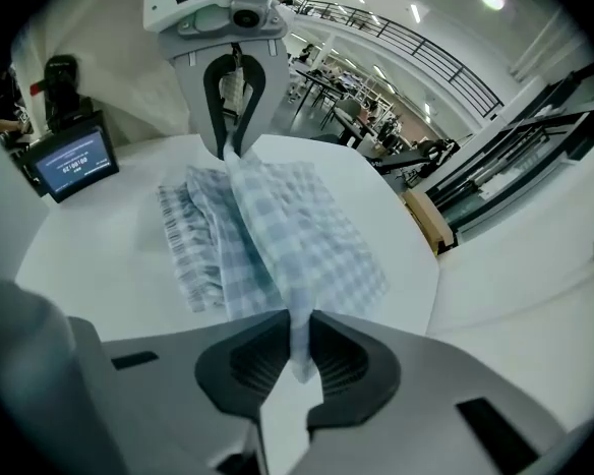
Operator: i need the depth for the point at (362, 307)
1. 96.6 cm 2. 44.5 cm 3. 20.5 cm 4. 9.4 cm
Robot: 3
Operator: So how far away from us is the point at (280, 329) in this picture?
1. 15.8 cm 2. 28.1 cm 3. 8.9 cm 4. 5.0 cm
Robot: 3
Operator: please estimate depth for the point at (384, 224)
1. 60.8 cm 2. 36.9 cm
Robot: 2
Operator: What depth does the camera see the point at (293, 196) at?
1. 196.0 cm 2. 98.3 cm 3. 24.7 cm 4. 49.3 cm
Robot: 3
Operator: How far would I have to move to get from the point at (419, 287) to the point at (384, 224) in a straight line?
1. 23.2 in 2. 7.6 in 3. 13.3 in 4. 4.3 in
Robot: 2
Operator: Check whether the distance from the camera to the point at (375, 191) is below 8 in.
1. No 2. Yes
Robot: 1
